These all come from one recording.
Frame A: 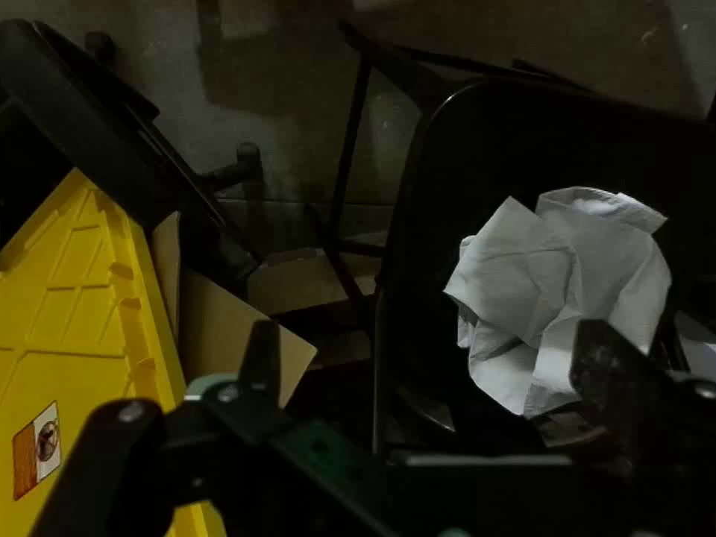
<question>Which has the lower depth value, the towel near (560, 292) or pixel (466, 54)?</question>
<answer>towel near (560, 292)</answer>
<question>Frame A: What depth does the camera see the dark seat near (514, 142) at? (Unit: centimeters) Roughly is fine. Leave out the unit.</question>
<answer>60</answer>
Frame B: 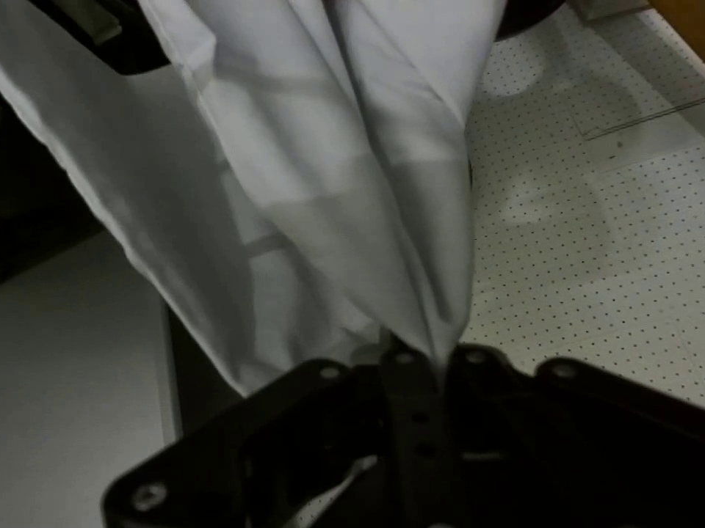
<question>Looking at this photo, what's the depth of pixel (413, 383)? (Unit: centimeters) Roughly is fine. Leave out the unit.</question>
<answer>12</answer>
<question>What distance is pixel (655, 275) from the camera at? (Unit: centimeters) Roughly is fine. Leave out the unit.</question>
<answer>117</answer>
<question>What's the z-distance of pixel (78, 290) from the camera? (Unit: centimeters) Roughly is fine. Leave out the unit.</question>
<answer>81</answer>
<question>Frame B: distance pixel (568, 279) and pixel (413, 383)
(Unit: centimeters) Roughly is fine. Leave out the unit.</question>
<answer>117</answer>
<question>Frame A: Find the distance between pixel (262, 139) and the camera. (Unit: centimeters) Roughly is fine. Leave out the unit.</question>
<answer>131</answer>
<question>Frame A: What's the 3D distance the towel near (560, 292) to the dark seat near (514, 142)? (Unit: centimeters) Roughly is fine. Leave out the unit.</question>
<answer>17</answer>
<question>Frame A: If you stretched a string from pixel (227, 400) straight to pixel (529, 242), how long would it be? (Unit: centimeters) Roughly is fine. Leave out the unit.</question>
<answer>55</answer>
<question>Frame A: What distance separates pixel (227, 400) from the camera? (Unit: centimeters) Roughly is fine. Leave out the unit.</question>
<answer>11</answer>
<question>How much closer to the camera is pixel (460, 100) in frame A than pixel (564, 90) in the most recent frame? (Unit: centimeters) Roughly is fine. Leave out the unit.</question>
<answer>76</answer>
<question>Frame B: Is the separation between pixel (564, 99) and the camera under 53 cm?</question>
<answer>no</answer>
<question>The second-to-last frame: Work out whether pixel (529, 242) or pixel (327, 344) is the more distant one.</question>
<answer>pixel (327, 344)</answer>
